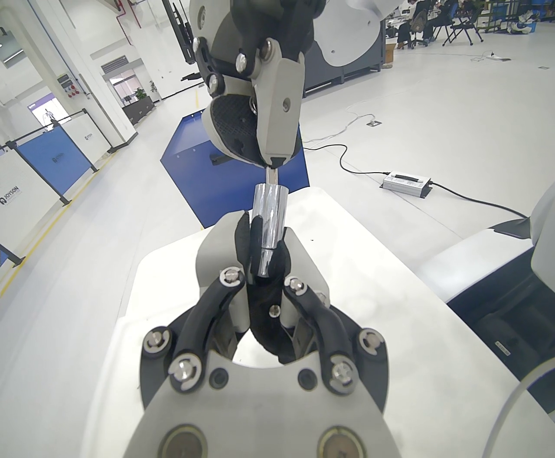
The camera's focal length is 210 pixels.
Pick the farther one: the point at x=435, y=237 or the lock located at x=269, y=226.
A) the lock located at x=269, y=226
B) the point at x=435, y=237
Answer:
B)
Checking: how far is the point at x=152, y=90 from my camera right now?
A) 73.6 inches
B) 133.1 inches
C) 240.5 inches
Answer:
C)
Between the point at x=207, y=173 and the lock located at x=269, y=226, what's the distance?
A) 33.5 inches
B) 22.2 inches
C) 14.7 inches
D) 9.8 inches
Answer:
B)
Tell me how far into the scene the point at x=207, y=173 sits, measured from the camera.
A) 11.6 inches
B) 24.4 inches
Answer:
B)
Quick one: depth of the point at x=360, y=328?
A) 1.7 inches
B) 5.6 inches
C) 3.1 inches
Answer:
C)
Would you say the point at x=288, y=430 or the point at x=439, y=207 is farther from the camera?
A) the point at x=288, y=430
B) the point at x=439, y=207
Answer:
B)
The point at x=328, y=132 — depth?
A) 94.3 inches
B) 47.0 inches
Answer:
A)
